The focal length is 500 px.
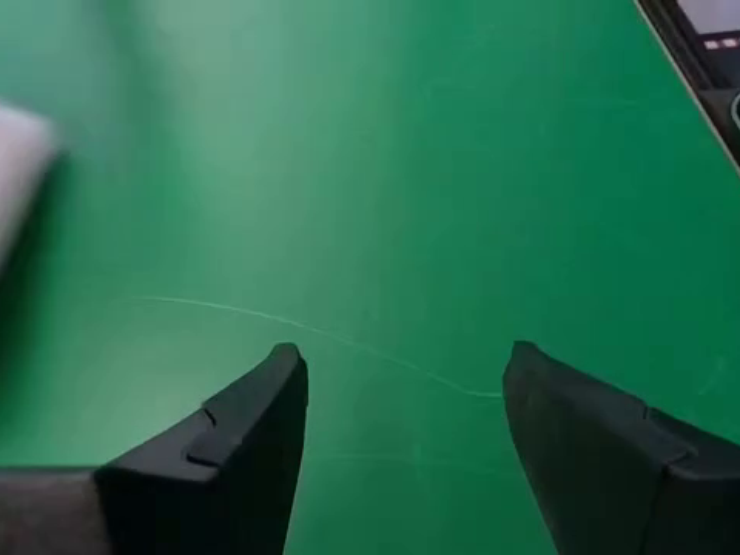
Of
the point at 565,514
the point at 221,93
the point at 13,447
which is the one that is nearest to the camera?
the point at 565,514

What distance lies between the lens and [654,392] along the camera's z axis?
0.189 m

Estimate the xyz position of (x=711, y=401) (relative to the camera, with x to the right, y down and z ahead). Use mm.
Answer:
(129, 47, 189)

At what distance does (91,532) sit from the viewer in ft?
0.117

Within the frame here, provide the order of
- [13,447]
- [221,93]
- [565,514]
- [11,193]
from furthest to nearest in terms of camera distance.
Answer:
1. [221,93]
2. [11,193]
3. [13,447]
4. [565,514]

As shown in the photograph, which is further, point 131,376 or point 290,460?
point 131,376

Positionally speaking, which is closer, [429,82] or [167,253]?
[167,253]

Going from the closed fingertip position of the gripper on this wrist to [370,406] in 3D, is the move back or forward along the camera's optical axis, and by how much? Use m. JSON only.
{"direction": "forward", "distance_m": 0.068}

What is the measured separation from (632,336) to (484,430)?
0.074 metres

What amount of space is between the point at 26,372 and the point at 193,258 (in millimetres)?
71

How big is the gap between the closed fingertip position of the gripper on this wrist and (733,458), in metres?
0.061

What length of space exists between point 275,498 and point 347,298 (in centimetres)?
12.1

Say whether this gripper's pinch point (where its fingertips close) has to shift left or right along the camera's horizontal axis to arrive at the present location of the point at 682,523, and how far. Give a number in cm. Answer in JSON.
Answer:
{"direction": "right", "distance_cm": 2.7}

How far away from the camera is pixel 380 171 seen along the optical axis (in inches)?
8.91

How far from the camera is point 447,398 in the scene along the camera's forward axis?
181 millimetres

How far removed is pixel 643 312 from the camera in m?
0.204

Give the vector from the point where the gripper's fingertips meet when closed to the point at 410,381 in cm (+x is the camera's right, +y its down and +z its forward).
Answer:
(0.7, 1.8, 7.4)

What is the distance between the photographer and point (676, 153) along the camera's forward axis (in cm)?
24.6

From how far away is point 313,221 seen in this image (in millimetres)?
212

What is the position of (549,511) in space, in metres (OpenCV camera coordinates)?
(0.031, 0.040, 0.086)

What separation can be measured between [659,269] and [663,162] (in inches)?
2.43

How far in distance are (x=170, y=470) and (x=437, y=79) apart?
0.798 ft

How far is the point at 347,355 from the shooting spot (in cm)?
18.6

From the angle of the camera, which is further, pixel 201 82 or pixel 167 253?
pixel 201 82

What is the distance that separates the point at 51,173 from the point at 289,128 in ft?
0.347

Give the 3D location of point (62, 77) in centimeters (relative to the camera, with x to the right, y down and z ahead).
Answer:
(-15.1, -9.8, 23.9)

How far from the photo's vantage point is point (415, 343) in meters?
0.190
